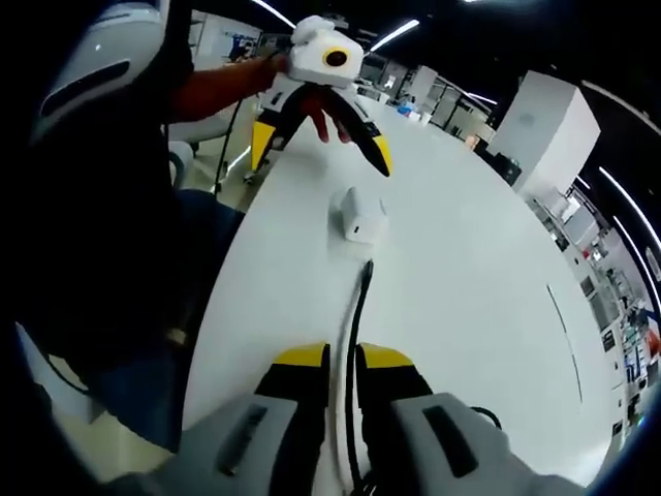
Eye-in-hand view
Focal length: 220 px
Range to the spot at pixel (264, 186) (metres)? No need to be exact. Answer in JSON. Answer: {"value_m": 0.24}
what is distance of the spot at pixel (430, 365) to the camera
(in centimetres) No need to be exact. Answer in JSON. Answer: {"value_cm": 15}
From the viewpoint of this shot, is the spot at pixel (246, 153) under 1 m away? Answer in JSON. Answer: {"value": false}
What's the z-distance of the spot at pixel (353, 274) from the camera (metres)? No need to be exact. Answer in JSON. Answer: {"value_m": 0.19}
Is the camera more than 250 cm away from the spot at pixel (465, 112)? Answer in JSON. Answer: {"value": true}
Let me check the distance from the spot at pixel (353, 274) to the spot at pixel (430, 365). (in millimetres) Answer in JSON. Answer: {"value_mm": 102}
